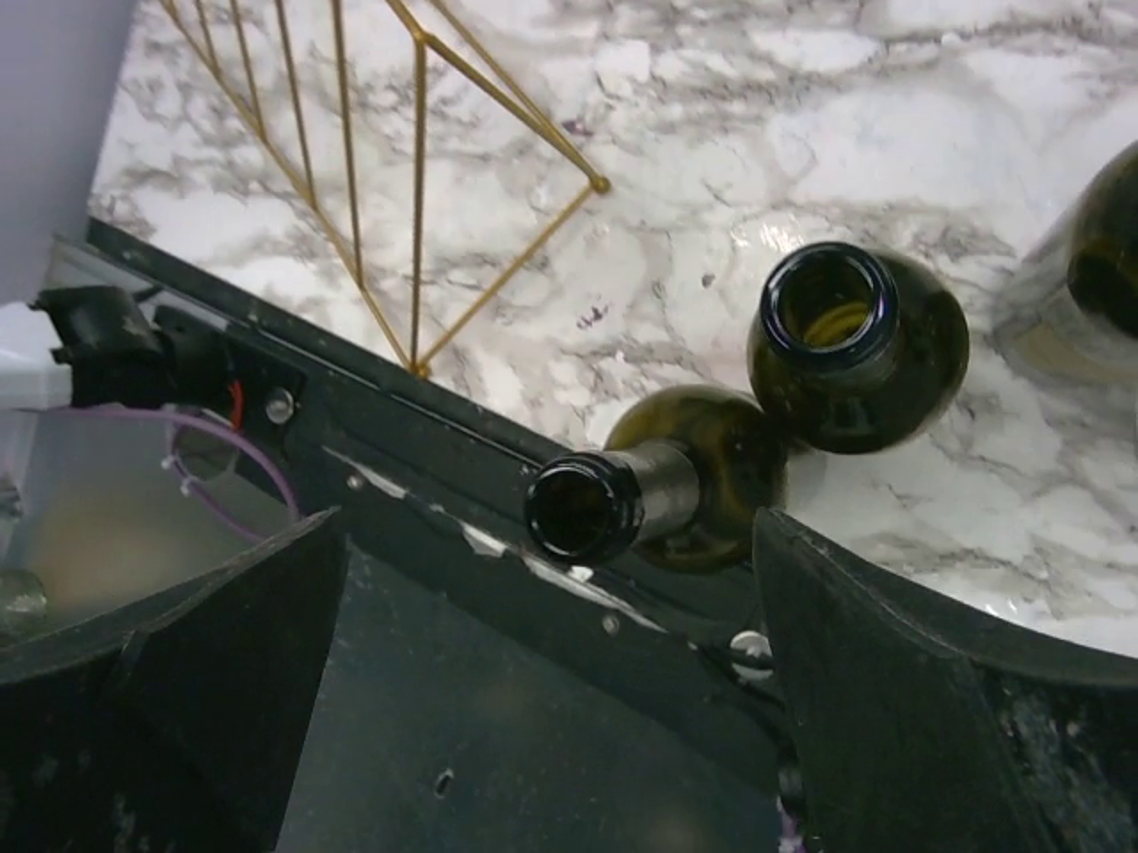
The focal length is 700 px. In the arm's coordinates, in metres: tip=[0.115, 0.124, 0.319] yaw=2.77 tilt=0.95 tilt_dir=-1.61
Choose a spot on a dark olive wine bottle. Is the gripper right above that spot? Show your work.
Dark olive wine bottle: pixel (859, 336)
Spot straight below the gripper: (591, 511)
Offset right in the picture ≈ 0.061 m
Offset up in the picture ≈ 0.038 m
Picture right, in the arm's axes = (cos(yaw), sin(yaw)) = (cos(2.77), sin(2.77)) = (-0.932, 0.363)
Picture up, in the arm's axes = (-sin(yaw), cos(yaw)) = (-0.363, -0.932)
Move = offset right × picture right + offset up × picture up = 0.061 × (-0.932, 0.363) + 0.038 × (-0.363, -0.932) = (-0.071, -0.013) m
New position = tip + move = (0.115, 0.124) + (-0.071, -0.013) = (0.044, 0.111) m
Distance to move = √((-0.071)² + (-0.013)²) = 0.072 m
Lined up (within 0.02 m)? 0.072 ≥ 0.02, so no
